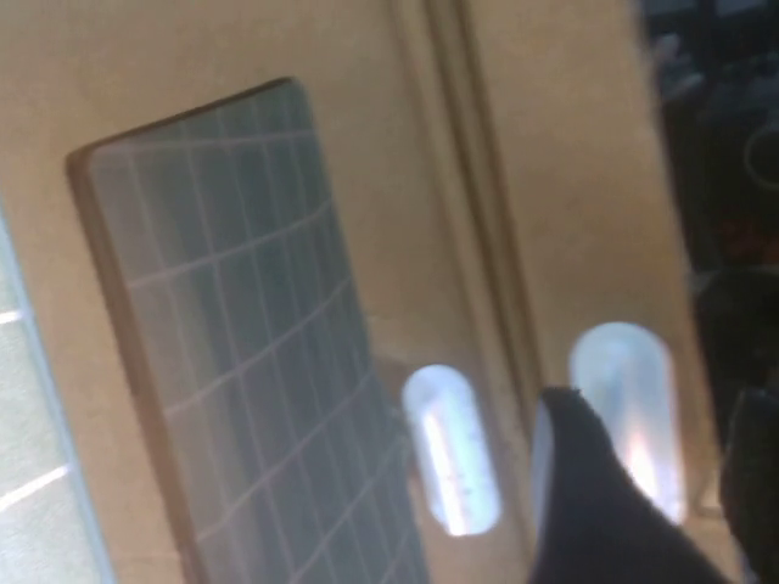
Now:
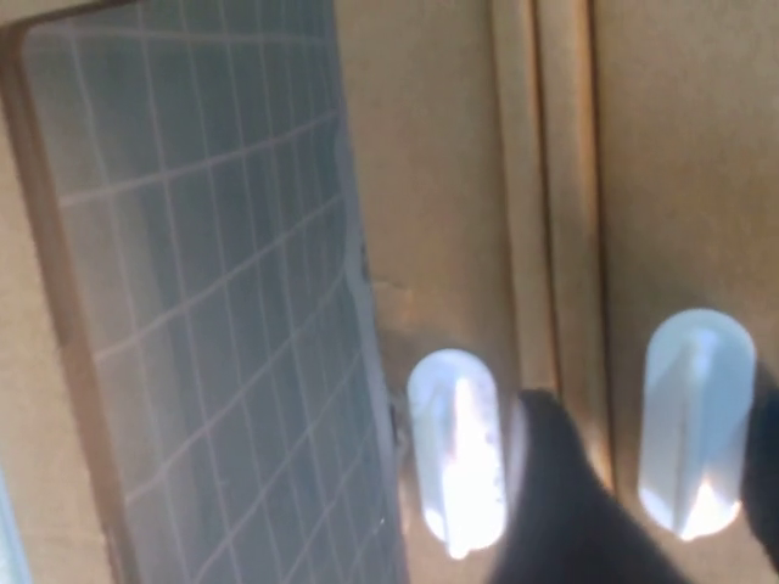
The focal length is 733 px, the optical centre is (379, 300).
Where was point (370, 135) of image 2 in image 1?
[351, 204]
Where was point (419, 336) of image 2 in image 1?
[407, 357]
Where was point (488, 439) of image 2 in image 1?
[472, 436]
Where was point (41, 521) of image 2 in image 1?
[128, 545]
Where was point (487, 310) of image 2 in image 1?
[456, 330]
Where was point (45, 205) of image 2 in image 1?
[115, 284]
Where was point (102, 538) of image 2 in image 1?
[177, 555]
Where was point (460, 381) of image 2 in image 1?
[444, 390]
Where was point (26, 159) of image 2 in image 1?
[98, 250]
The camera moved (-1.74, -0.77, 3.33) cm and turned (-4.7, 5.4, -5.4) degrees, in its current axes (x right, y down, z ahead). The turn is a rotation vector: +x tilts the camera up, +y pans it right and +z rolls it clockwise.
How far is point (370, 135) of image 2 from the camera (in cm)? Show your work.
Same point in image 1: (351, 204)
Lens distortion: small
Without the rotation = (351, 204) rotated by (4.7, -5.4, 5.4) degrees = (293, 136)
Parallax in x = 293 − 370 = -77 px
Pixels from centre = 293 − 379 = -86 px
Depth = (focal length × move right − pixels from centre × move ahead) / parallax = (733 × (-1.74) − (-86) × 3.33) / (-77) = (-1275.42 − (-286.38)) / (-77) = -989.04 / (-77) = 12.8 cm
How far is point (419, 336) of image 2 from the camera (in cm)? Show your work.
Same point in image 1: (407, 357)
Lens distortion: small
Without the rotation = (407, 357) rotated by (4.7, -5.4, 5.4) degrees = (335, 296)
Parallax in x = 335 − 419 = -84 px
Pixels from centre = 335 − 379 = -44 px
Depth = (focal length × move right − pixels from centre × move ahead) / parallax = (733 × (-1.74) − (-44) × 3.33) / (-84) = (-1275.42 − (-146.52)) / (-84) = -1128.9 / (-84) = 13.4 cm
